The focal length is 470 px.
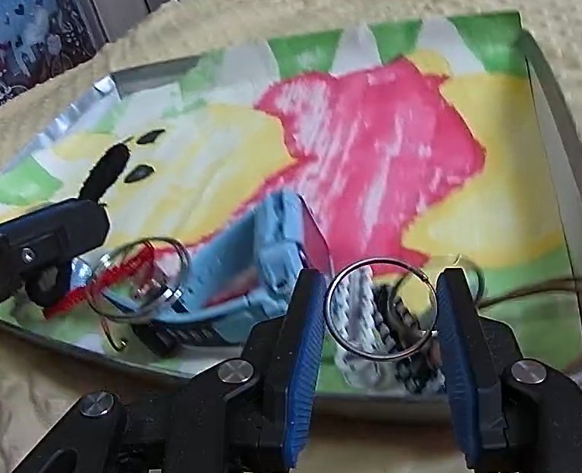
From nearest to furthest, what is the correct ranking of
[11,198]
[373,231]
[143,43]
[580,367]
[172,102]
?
1. [580,367]
2. [373,231]
3. [11,198]
4. [172,102]
5. [143,43]

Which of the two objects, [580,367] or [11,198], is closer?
[580,367]

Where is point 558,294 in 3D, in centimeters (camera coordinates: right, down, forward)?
(8.9, 2.2, 13.9)

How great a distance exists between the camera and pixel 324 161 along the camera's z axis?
0.25m

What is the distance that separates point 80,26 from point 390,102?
121.1 centimetres

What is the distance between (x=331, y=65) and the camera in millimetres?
305

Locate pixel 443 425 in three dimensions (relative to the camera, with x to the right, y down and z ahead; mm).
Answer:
(43, 58, 126)

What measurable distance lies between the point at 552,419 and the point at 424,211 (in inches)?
5.90

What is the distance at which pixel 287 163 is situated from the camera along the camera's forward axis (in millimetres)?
262

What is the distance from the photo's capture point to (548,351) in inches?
5.06

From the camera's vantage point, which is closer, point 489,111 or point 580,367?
point 580,367

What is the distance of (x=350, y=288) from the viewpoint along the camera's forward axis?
178 millimetres

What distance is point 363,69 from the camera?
11.62 inches

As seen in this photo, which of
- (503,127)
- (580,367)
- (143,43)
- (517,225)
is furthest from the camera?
(143,43)

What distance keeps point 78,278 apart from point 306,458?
12.8 centimetres

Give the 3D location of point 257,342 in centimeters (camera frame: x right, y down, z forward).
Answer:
(-0.7, 2.2, 9.4)

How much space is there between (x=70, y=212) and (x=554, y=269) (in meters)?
0.18

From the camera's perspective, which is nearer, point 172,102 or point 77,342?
point 77,342

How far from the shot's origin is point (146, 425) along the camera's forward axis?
0.07 m

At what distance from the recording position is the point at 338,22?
41.0cm

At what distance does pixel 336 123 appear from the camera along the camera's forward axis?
277 millimetres

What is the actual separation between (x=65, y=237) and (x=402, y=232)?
0.452 feet

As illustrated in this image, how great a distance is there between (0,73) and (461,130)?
1057mm
